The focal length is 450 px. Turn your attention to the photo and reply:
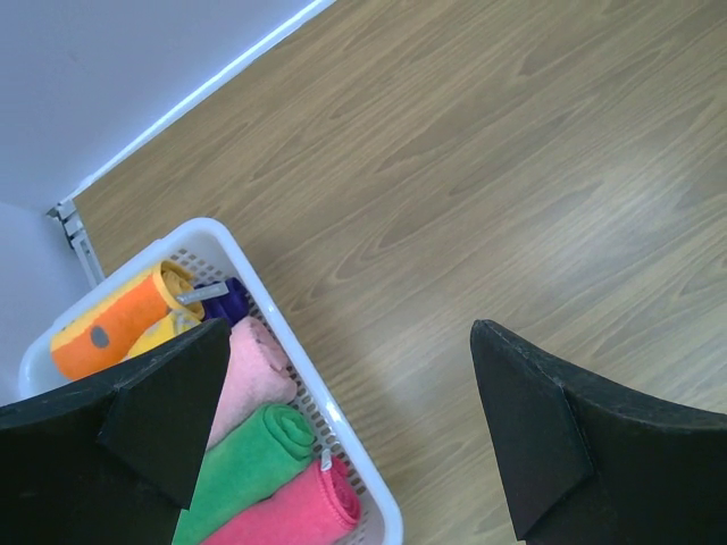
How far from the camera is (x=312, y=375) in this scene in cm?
37.0

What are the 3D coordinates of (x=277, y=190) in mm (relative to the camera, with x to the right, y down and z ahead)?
(-106, -106, 531)

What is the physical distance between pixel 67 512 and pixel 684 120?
21.80 inches

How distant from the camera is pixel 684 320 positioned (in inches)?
15.91

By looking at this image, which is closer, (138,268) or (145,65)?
(138,268)

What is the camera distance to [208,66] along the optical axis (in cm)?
57.1

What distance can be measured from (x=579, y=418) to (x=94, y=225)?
0.653 metres

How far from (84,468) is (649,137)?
1.726 ft

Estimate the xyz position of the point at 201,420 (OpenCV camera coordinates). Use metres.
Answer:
(-0.047, 0.041, 0.127)

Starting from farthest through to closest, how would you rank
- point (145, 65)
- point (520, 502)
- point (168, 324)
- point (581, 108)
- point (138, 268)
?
point (145, 65) → point (581, 108) → point (138, 268) → point (168, 324) → point (520, 502)

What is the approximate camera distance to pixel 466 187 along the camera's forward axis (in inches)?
18.78

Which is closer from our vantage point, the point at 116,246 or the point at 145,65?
the point at 145,65

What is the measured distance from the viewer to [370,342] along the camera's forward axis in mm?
468

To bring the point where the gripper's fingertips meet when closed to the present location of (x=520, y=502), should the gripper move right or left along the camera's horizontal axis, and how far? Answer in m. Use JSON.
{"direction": "right", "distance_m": 0.043}

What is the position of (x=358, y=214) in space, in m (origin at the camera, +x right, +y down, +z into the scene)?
(-0.009, -0.073, 0.500)

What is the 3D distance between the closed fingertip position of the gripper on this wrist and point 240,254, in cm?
28.3

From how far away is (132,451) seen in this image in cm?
9.0

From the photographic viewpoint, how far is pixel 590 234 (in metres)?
0.438

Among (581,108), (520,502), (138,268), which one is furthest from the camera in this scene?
(581,108)

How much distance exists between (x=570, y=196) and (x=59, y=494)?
473 mm

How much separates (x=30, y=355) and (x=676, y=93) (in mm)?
698

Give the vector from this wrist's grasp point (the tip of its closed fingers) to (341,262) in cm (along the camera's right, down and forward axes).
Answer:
(-2.2, -3.4, 34.4)

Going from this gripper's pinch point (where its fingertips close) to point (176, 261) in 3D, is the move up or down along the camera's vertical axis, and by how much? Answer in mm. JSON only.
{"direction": "up", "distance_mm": 33}

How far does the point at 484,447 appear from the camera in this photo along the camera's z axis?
42.2 centimetres

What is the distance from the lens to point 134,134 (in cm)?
59.2

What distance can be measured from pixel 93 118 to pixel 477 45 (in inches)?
18.57

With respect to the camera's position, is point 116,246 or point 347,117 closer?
point 347,117
